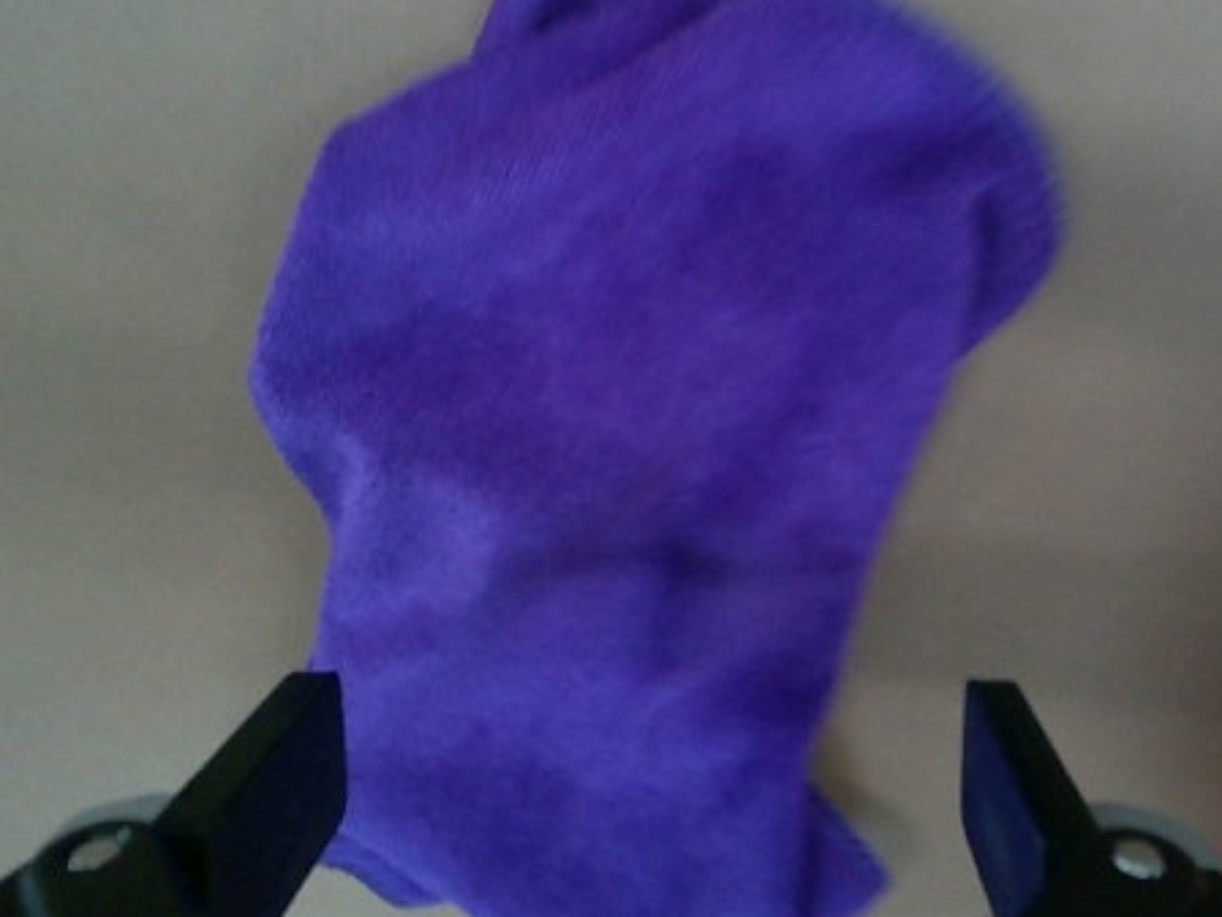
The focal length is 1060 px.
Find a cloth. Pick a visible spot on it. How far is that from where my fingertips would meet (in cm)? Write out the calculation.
Where the fingertips would meet: at (664, 700), depth: about 16.4 cm
Cloth: at (646, 450), depth: about 20.5 cm
Forward = object depth - fingertip depth = 20.5 - 16.4 = 4.1 cm
Right of the fingertips: about -0.6 cm
Down from the fingertips: about -3.4 cm
Distance = sqrt(forward^2 + right^2 + down^2) = sqrt(4.1^2 + (-0.6)^2 + (-3.4)^2) = 5.4 cm
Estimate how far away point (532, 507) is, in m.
0.203
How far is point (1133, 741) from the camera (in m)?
0.240
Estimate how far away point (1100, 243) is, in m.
0.205
